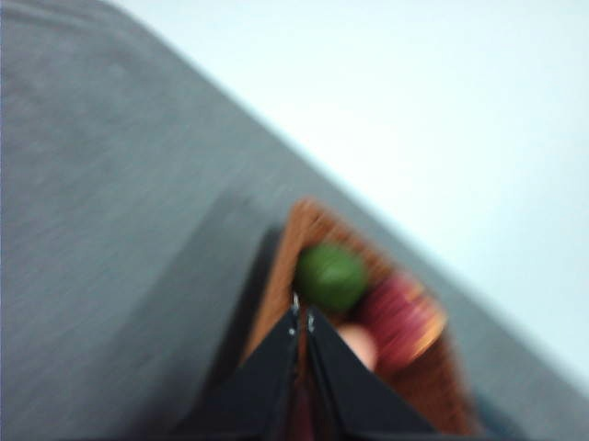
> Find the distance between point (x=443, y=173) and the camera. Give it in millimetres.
743 mm
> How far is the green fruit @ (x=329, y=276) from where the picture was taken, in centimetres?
35.2 cm
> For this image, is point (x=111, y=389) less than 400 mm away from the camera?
yes
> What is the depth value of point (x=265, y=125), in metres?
0.724 m
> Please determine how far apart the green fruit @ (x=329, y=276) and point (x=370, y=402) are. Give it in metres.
0.274 m
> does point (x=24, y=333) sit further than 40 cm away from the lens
no
